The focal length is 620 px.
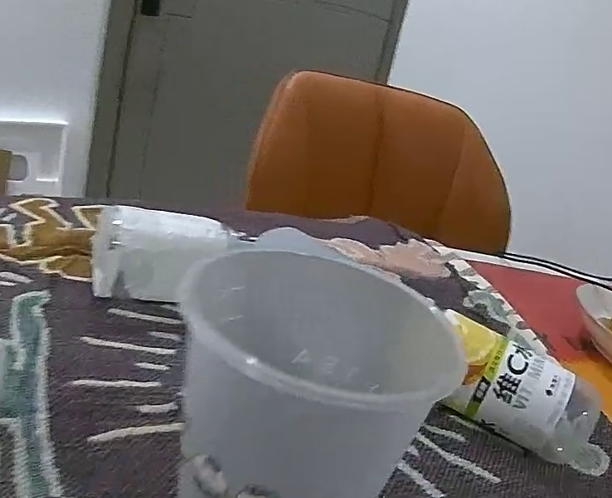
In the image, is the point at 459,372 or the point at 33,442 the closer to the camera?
the point at 459,372

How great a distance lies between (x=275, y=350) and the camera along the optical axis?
0.202m

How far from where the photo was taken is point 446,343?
180 mm

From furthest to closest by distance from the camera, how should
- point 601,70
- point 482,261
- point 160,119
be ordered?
point 160,119 → point 601,70 → point 482,261

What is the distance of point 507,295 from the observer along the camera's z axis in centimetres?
67.5

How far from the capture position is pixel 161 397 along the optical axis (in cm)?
34.6

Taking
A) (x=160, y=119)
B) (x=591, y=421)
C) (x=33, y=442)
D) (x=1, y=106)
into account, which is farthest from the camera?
(x=160, y=119)

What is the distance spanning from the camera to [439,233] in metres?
1.019

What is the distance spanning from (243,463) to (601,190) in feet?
3.748

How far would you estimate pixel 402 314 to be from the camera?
0.648ft

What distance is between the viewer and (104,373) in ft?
1.166

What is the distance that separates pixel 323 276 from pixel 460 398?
224 millimetres

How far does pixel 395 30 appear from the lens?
6.085ft

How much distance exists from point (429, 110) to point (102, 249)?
716 millimetres

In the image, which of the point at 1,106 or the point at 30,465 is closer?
the point at 30,465

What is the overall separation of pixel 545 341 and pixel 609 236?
62.2 centimetres

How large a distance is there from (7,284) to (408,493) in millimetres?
316

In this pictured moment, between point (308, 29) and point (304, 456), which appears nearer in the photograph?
point (304, 456)

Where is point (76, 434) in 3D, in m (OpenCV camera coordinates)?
(-0.122, 0.096, 0.301)

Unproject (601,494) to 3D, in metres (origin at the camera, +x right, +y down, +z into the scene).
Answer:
(0.203, 0.155, 0.358)

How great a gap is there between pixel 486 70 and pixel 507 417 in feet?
4.182

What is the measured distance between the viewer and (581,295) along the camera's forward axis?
63.8 centimetres

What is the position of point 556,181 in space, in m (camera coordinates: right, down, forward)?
(0.530, -0.158, 1.238)
